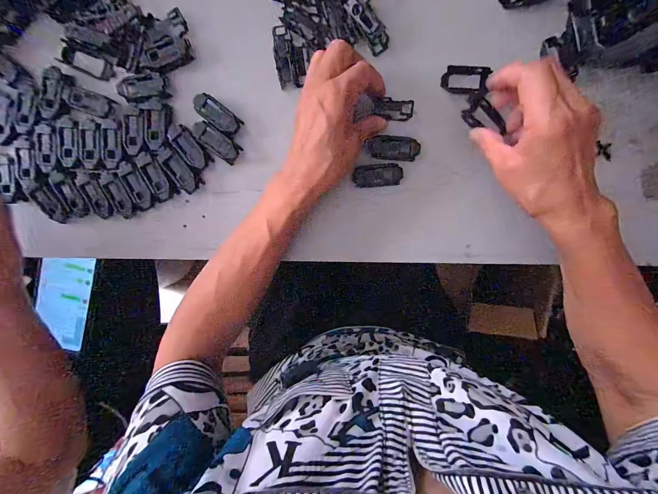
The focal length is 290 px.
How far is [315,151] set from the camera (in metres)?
0.246

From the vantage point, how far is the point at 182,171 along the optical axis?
0.298m

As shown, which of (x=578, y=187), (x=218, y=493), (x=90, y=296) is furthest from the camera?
(x=90, y=296)

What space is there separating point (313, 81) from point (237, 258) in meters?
0.167

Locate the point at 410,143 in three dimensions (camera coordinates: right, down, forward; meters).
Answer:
(0.082, -0.103, 0.287)

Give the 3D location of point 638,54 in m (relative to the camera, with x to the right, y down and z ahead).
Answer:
(0.291, -0.181, 0.271)

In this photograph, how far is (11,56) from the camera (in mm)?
283

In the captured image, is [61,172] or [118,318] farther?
[118,318]

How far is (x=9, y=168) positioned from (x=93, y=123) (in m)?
0.102

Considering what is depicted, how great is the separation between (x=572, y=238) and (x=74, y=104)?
479 millimetres

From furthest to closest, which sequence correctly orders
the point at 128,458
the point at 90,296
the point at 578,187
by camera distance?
the point at 90,296 → the point at 578,187 → the point at 128,458

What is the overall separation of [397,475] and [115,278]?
47.7cm

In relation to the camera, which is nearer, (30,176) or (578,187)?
(578,187)

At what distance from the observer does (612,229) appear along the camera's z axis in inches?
9.28

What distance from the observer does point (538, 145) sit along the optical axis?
0.213 meters

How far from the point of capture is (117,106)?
0.954ft

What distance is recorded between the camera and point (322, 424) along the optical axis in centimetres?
20.5

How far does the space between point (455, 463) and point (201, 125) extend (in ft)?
1.156

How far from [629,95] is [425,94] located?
200 millimetres

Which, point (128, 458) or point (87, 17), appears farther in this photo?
point (87, 17)

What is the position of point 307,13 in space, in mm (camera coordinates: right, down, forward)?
(-21, -228, 281)

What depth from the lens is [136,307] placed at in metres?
0.502

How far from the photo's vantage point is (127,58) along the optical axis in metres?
0.284
